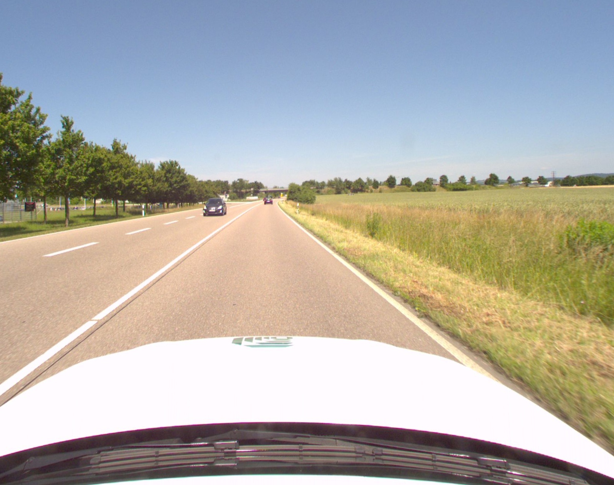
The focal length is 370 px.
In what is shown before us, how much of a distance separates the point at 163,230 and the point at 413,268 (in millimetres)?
12861

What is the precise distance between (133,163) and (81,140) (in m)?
10.3

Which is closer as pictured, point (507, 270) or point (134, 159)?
point (507, 270)

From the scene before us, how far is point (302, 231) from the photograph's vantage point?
651 inches

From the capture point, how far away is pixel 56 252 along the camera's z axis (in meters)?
10.1

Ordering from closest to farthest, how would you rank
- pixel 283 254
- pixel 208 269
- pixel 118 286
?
1. pixel 118 286
2. pixel 208 269
3. pixel 283 254

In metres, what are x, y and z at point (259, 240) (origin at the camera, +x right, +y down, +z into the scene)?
(-1.75, -0.07, 12.92)

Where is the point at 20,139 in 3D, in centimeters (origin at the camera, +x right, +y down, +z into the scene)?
(-1419, -492, 1624)

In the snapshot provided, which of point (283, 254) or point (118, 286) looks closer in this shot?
point (118, 286)

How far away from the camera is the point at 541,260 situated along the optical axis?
6.99 meters

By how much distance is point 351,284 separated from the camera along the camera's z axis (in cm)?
673

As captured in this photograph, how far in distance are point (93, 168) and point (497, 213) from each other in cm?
2585

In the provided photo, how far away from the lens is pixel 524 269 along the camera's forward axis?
23.5 ft

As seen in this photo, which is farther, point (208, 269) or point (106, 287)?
point (208, 269)

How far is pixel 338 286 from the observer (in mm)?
6709

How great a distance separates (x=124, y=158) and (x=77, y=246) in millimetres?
28596

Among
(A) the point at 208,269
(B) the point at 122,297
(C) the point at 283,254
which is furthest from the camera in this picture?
(C) the point at 283,254

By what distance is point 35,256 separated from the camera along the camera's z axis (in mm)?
9247

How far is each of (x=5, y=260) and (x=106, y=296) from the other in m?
5.58

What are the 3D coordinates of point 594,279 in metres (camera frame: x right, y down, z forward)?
(3.96, 0.46, 5.97)

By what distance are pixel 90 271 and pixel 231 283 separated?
11.0 feet

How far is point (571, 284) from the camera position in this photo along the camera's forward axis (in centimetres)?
631

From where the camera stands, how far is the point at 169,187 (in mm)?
54984
